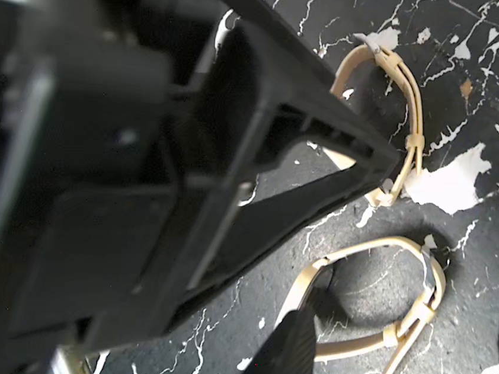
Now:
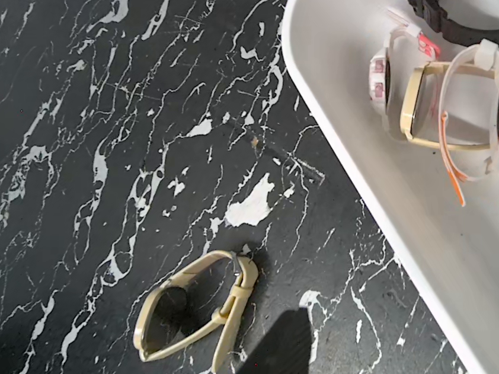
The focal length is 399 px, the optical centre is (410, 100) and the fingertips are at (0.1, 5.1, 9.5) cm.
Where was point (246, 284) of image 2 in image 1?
[436, 303]
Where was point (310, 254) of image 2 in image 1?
out of view
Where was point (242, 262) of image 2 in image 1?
[434, 270]
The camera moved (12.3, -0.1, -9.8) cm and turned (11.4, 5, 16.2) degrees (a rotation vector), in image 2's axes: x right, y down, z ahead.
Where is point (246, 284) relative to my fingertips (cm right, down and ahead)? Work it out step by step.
Match in image 1: (436, 303)
Lens distortion: small
Corrected for the turn = (436, 303) rotated by (-11.4, -5, -16.2) degrees = (477, 399)
Disparity in x = 477 − 246 = 231 px
Pixels from centre = 477 − 410 = 67 px
Depth = (focal length × move right − pixels from centre × move ahead) ÷ disparity = (399 × 12.3 − 67 × (-9.8)) ÷ 231 = (4907.7 − (-656.6)) ÷ 231 = 5564.3 ÷ 231 = 24.1 cm
Right of the camera ≈ -9.9 cm
Down from the camera ≈ 10.3 cm
Offset = (right, down, depth) − fingertips = (-9.9, 10.3, 24.1) − (0.1, 5.1, 9.5) = (-10.0, 5.2, 14.6) cm
Between the fingers? no
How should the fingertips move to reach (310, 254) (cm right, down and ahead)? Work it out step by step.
Match in image 1: out of view, so can't triangulate
Depth by eye ≈ 24.7 cm
Right of the camera ≈ -6.2 cm
Down from the camera ≈ 8.9 cm
Offset = (right, down, depth) − fingertips = (-6.2, 8.9, 24.7) − (0.1, 5.1, 9.5) = (-6.3, 3.8, 15.2) cm
Between the fingers? no
